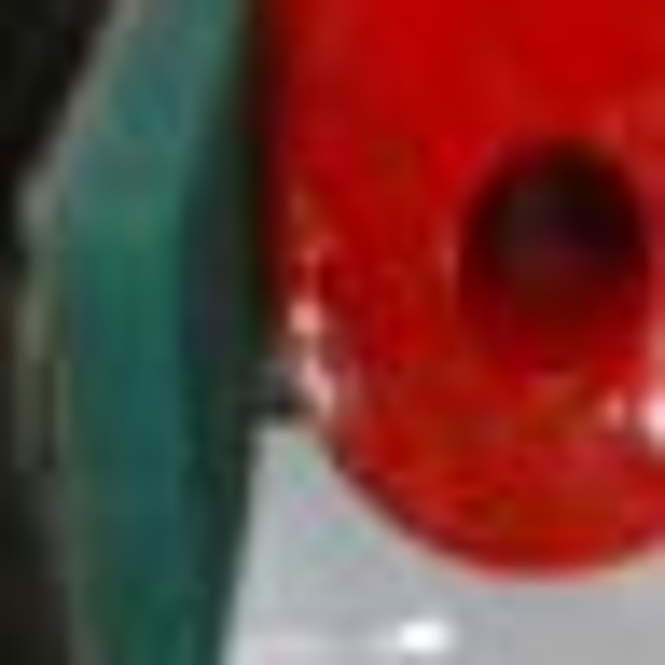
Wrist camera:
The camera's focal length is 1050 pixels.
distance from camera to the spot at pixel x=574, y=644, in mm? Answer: 354 millimetres
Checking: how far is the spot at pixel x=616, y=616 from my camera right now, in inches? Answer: 13.7 inches
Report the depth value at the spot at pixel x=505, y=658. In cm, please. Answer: 35.5 centimetres
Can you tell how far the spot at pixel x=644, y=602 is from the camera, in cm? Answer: 34.7 centimetres
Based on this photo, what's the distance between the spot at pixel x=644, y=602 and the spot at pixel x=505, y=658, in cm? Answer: 5.2 centimetres
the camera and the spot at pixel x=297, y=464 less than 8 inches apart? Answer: no
